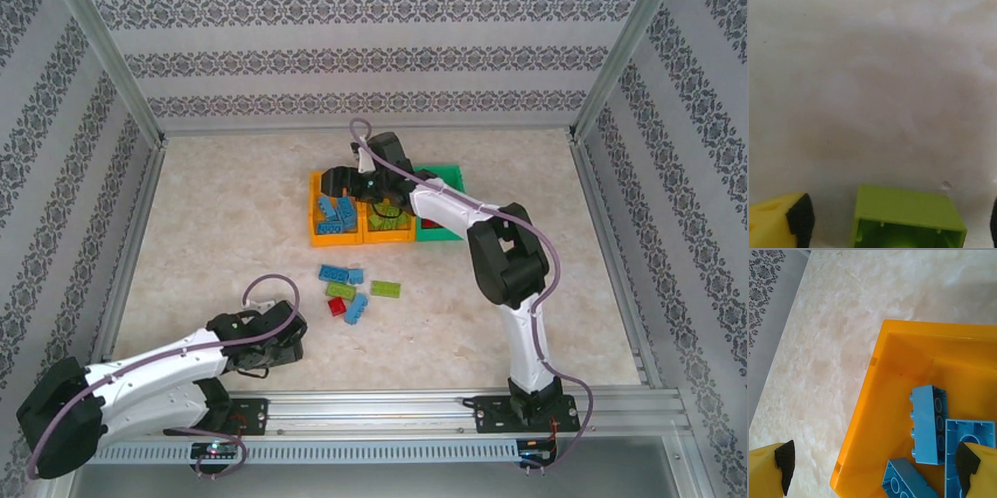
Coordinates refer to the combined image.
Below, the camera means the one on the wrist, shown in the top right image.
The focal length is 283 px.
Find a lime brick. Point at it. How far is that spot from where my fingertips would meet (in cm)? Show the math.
Where the fingertips would meet: at (901, 208), depth: about 9.4 cm
Lime brick: at (905, 231), depth: about 8.8 cm
Forward = object depth - fingertip depth = 8.8 - 9.4 = -0.6 cm
Right of the fingertips: about 0.1 cm
Down from the fingertips: about 0.5 cm
Total distance = sqrt(forward^2 + right^2 + down^2) = sqrt((-0.6)^2 + 0.1^2 + 0.5^2) = 0.8 cm
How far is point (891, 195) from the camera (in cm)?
9.2
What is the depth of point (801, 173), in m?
0.09
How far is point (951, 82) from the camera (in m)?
0.09
